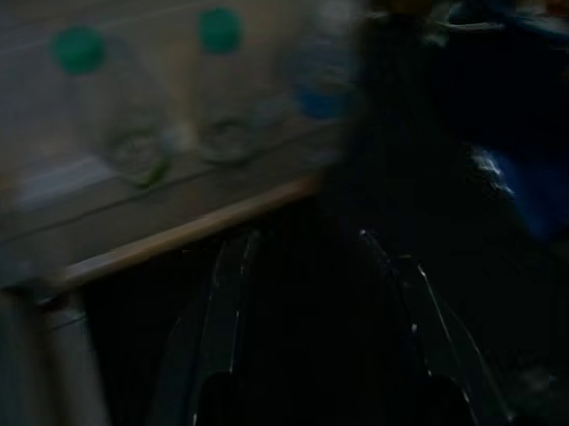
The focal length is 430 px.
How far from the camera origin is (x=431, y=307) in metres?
0.081

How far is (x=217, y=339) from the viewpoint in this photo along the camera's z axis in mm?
75

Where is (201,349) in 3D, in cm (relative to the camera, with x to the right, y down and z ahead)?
(-1.5, 2.5, 7.7)

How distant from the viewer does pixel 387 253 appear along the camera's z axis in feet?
0.316

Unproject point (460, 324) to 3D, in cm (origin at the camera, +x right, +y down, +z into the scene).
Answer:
(3.3, 2.1, 7.9)

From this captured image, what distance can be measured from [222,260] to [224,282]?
2.5 centimetres

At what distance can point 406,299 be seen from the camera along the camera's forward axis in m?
0.082

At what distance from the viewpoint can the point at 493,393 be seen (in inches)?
2.55

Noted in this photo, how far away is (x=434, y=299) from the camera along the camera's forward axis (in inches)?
3.30

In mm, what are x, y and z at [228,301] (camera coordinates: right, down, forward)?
(-10, 16, 79)

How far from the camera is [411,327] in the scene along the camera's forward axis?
0.077 meters

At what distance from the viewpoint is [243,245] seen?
0.379 feet

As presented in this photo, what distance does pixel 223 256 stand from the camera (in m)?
0.121
